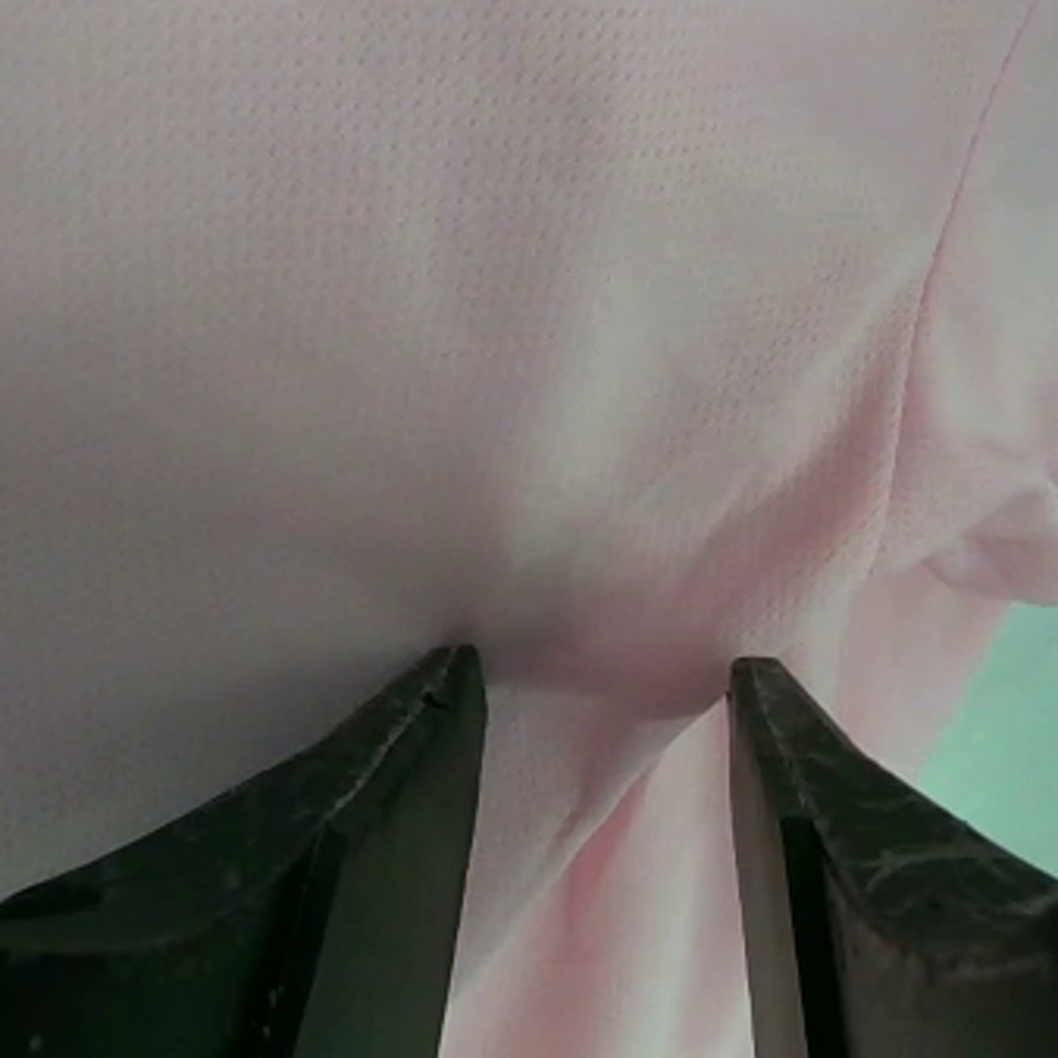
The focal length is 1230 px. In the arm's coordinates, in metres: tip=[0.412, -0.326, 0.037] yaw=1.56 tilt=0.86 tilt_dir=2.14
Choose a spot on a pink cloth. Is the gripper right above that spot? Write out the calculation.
Pink cloth: at (273, 236)
Spot straight below the gripper: (545, 650)
Gap right in the picture ≈ -0.030 m
Gap up in the picture ≈ 0.057 m
Picture right, in the arm's axes = (cos(yaw), sin(yaw)) = (cos(1.56), sin(1.56)) = (0.011, 1.000)
Picture up, in the arm's axes = (-sin(yaw), cos(yaw)) = (-1.000, 0.011)
Move = gap right * picture right + gap up * picture up = -0.030 * (0.011, 1.000) + 0.057 * (-1.000, 0.011) = (-0.057, -0.029) m
Target = tip + move = (0.412, -0.326) + (-0.057, -0.029) = (0.355, -0.355) m
Length of the move = sqrt((-0.057)^2 + (-0.029)^2) = 0.064 m
Lined up (within 0.02 m)? 0.064 >= 0.02, so no
